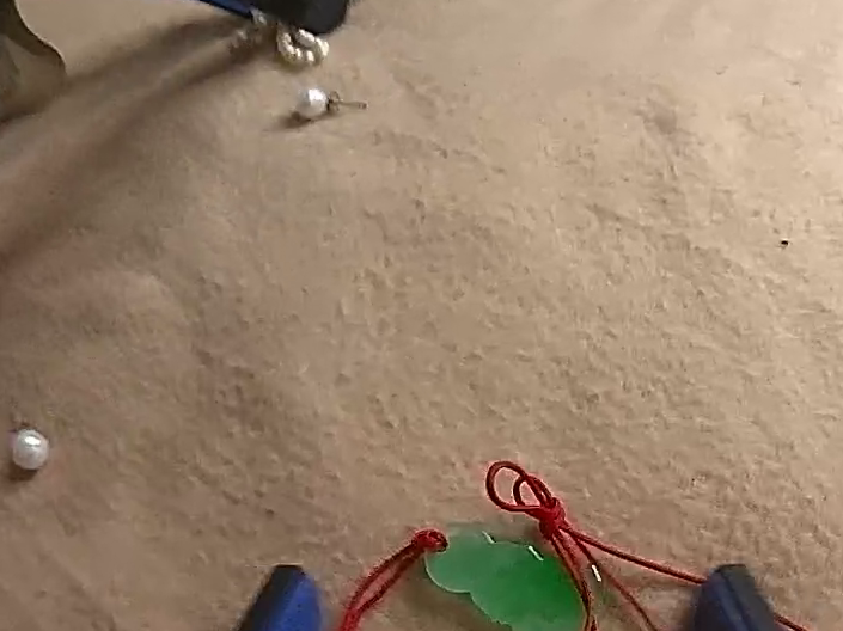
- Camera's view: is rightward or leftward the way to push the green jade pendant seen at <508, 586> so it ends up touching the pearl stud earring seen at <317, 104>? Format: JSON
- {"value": "leftward"}
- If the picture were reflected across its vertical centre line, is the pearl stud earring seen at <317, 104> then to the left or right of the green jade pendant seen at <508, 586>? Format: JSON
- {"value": "right"}
